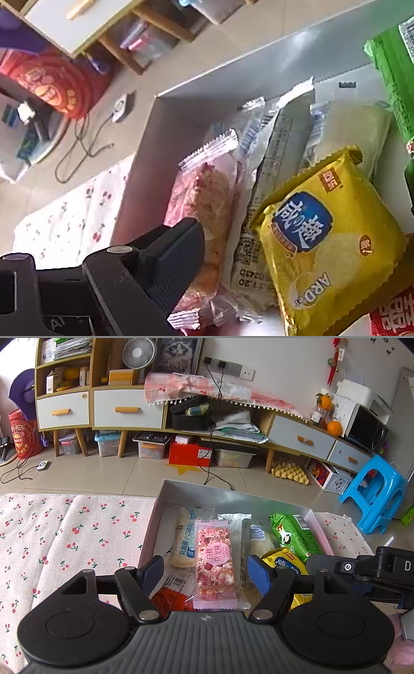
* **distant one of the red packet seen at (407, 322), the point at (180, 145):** The point at (180, 145)
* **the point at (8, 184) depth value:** 80.0 inches
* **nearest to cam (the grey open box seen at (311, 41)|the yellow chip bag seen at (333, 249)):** The yellow chip bag
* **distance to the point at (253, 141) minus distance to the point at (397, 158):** 2.1 inches
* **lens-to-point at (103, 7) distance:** 46.5 inches
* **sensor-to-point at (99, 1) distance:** 45.8 inches
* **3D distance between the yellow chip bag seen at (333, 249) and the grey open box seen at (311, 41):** 6.3 inches
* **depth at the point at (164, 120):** 13.9 inches
